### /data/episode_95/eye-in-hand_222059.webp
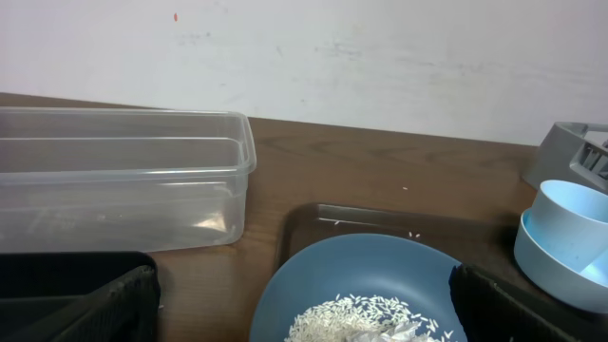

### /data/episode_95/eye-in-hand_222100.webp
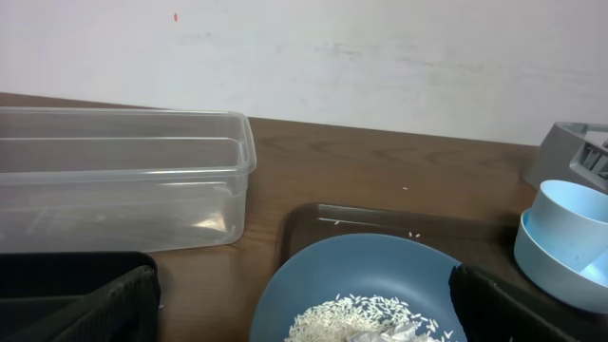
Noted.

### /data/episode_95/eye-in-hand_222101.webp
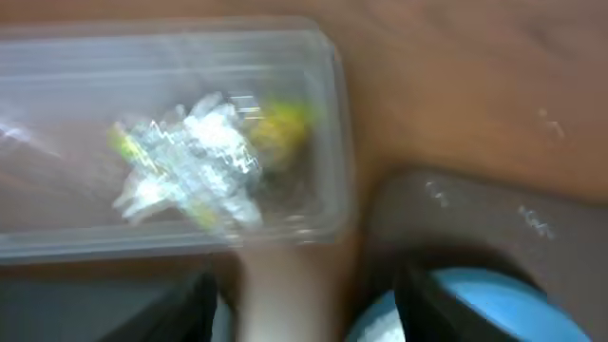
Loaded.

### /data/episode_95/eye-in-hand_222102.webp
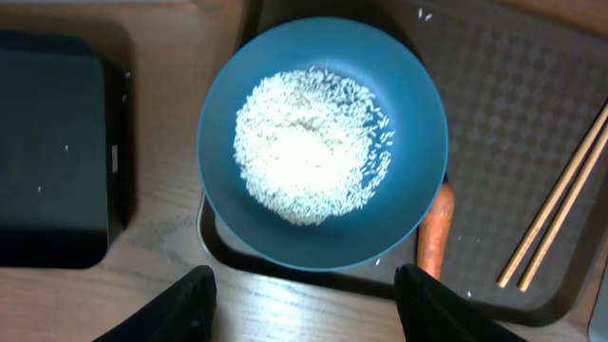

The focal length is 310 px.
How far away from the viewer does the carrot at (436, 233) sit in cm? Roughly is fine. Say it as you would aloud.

twenty-nine centimetres

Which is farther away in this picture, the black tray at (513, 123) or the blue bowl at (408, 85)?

the black tray

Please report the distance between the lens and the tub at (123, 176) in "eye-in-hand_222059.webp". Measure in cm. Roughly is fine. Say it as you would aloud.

twenty-four centimetres

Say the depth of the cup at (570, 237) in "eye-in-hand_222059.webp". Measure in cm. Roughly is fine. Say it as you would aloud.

twenty-nine centimetres

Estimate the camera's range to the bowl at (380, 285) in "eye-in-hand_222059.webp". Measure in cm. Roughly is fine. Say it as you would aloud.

thirty centimetres

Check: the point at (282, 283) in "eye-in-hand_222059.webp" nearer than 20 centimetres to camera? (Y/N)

N

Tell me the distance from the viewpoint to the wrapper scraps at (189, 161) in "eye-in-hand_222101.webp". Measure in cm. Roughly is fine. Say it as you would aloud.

twenty-seven centimetres

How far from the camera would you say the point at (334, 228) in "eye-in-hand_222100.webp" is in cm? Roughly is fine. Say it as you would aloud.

thirty-six centimetres

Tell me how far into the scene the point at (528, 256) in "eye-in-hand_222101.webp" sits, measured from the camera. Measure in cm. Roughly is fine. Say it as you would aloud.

twenty-seven centimetres

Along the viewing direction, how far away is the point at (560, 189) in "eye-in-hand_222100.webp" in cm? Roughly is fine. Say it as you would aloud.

thirty-three centimetres

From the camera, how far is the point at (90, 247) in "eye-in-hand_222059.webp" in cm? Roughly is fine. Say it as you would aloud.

twenty-eight centimetres

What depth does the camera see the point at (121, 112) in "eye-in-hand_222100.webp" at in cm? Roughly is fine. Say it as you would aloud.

thirty-four centimetres

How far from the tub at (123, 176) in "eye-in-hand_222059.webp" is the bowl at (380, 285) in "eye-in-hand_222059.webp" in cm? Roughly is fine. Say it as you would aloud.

twenty-five centimetres

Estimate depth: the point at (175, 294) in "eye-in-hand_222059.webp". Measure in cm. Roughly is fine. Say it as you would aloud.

twenty-seven centimetres

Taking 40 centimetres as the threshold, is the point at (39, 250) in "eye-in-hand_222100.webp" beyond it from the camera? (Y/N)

N

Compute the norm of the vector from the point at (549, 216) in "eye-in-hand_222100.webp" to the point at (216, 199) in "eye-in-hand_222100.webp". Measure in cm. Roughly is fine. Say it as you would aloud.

thirty-two centimetres

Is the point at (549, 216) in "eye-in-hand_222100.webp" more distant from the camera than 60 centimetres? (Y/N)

N

